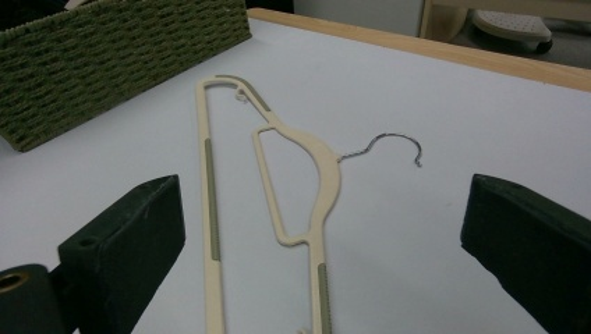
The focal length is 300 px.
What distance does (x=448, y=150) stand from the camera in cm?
28.0

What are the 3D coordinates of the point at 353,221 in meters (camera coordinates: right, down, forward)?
(0.046, 0.044, 0.238)

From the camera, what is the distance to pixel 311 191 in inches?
10.46

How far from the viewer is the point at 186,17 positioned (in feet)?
1.418

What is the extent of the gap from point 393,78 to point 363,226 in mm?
225

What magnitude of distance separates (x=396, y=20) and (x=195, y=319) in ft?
5.160

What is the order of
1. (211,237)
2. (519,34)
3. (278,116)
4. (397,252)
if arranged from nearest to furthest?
(397,252) → (211,237) → (278,116) → (519,34)

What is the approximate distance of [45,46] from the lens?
0.334m

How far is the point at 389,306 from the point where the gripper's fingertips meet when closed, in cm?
12.4

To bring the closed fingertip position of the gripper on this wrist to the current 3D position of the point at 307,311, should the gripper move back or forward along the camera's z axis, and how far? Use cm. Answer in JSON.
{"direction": "forward", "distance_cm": 8.2}

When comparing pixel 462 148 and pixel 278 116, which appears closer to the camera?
pixel 462 148

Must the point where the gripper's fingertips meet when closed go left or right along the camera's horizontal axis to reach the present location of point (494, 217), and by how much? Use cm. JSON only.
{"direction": "right", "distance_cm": 4.5}

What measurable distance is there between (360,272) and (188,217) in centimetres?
14.9

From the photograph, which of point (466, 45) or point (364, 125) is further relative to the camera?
point (466, 45)

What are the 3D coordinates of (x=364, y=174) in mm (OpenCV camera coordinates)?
(62, 7, 272)

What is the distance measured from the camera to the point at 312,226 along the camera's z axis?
0.778 ft

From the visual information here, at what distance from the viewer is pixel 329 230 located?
235 millimetres

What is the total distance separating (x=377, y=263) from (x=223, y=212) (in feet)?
0.431

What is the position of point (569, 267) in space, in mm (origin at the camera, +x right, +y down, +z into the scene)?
(57, 21, 63)

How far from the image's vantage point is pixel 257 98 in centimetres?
37.8

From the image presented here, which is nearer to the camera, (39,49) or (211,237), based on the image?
(211,237)

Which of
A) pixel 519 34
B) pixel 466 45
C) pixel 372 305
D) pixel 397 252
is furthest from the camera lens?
pixel 466 45

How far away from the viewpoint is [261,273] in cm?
21.6

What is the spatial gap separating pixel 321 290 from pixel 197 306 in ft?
0.278

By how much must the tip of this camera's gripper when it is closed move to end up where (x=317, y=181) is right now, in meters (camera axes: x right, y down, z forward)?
(0.011, 0.007, 0.161)

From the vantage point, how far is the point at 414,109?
33.0 centimetres

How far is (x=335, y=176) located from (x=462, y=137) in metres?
0.132
